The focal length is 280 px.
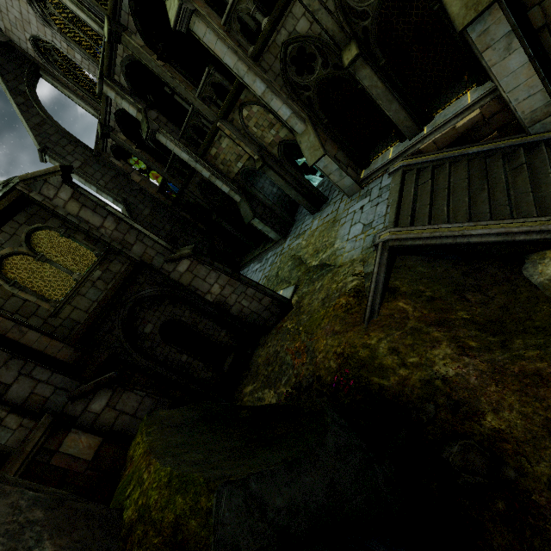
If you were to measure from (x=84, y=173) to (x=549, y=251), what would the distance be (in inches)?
868

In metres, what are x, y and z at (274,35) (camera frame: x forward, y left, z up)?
(9.67, 0.05, 8.42)

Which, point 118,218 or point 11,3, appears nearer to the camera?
point 118,218

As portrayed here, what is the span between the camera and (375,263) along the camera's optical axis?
27.1 feet

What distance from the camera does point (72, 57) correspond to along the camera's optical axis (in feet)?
54.1

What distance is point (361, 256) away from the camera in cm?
942

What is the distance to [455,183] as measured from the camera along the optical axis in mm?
9031

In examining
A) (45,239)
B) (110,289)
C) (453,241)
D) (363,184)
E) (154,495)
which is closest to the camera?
(154,495)

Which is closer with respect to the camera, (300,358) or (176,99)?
(300,358)

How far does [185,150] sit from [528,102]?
46.2 ft

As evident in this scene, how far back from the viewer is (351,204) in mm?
12273

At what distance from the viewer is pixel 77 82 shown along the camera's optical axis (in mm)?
18344

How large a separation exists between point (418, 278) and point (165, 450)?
7.21 metres

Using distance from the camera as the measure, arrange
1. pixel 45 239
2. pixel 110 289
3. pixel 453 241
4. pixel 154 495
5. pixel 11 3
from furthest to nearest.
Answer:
pixel 11 3 → pixel 45 239 → pixel 110 289 → pixel 453 241 → pixel 154 495

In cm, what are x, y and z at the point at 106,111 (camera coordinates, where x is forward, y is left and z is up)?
(1516, 931, 902)

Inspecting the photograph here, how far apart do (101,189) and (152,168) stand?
3.64 meters

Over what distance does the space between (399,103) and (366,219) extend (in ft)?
13.6

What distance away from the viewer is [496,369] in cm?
526

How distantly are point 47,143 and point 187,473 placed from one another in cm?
2091

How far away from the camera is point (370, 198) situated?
1120 cm

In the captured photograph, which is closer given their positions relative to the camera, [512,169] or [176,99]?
[512,169]

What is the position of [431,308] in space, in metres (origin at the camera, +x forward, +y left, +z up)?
(6.97, -3.95, -0.84)

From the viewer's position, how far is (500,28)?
7082 mm
